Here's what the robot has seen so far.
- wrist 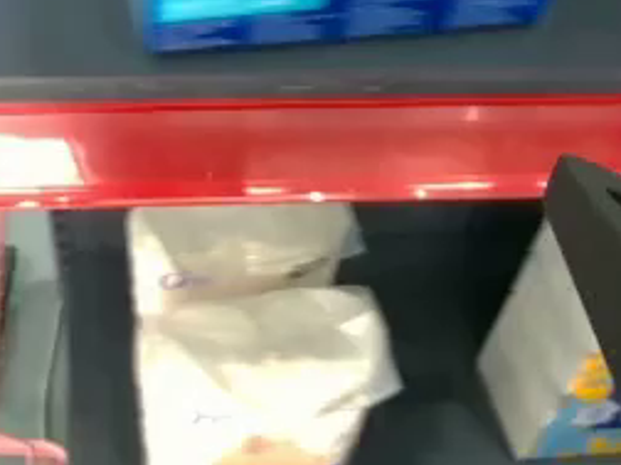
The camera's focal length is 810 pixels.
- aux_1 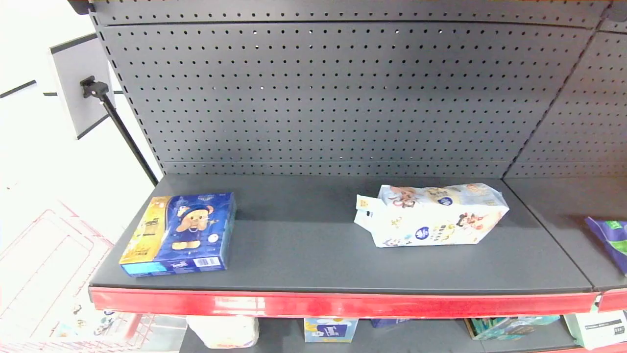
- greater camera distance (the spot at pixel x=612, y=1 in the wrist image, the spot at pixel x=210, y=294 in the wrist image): The spot at pixel x=210, y=294 in the wrist image
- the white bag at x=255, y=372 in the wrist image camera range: 51.3 centimeters
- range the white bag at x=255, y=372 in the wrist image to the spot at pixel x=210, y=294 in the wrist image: 8.3 centimeters
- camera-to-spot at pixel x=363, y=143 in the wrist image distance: 29.8 centimeters
